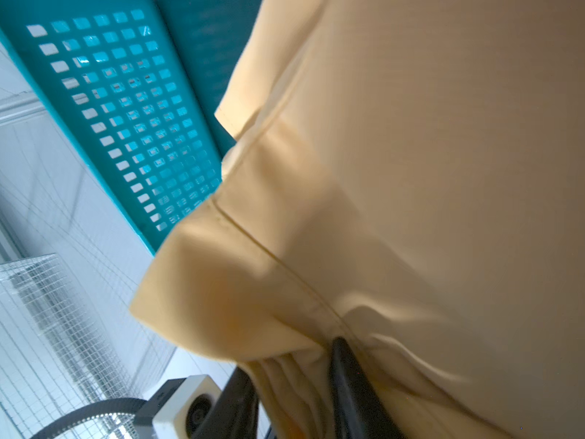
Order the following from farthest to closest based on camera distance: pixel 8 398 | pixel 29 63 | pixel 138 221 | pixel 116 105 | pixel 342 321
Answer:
pixel 8 398, pixel 138 221, pixel 116 105, pixel 29 63, pixel 342 321

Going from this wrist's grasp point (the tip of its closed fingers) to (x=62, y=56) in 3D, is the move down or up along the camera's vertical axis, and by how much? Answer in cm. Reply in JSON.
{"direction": "up", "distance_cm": 15.6}

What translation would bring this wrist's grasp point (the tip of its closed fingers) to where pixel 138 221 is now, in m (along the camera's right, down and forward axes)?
(-0.141, -0.046, 0.130)

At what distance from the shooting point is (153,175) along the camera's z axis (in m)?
0.23

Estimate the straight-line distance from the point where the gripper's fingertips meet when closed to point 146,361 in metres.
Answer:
0.63

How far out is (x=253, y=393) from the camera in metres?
0.08

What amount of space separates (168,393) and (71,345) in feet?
1.71

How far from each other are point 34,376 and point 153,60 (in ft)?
2.00

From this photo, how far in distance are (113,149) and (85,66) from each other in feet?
0.19

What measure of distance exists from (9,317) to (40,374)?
11.6cm

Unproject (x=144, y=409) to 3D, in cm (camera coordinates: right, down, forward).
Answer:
(-8.9, 10.7, 15.3)

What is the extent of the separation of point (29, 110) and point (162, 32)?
0.49 meters

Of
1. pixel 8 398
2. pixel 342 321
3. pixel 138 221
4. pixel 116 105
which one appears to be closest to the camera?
pixel 342 321

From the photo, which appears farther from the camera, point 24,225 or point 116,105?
point 24,225

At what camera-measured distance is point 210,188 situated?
0.27 metres

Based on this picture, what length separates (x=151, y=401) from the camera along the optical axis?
0.521ft

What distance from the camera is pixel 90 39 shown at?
183mm

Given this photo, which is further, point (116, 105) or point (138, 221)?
point (138, 221)

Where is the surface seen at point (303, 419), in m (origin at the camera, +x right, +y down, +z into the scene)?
(0.004, 0.063, 0.084)

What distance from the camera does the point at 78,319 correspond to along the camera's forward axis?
0.52 metres

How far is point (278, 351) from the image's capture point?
0.287ft

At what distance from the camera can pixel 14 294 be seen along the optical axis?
1.542ft

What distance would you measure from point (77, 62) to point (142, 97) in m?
0.04

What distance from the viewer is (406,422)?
0.09 metres

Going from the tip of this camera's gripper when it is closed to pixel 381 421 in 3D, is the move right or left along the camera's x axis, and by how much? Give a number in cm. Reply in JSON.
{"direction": "right", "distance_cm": 2.1}

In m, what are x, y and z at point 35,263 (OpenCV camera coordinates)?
(-0.490, 0.079, 0.478)

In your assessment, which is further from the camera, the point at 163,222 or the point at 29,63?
the point at 163,222
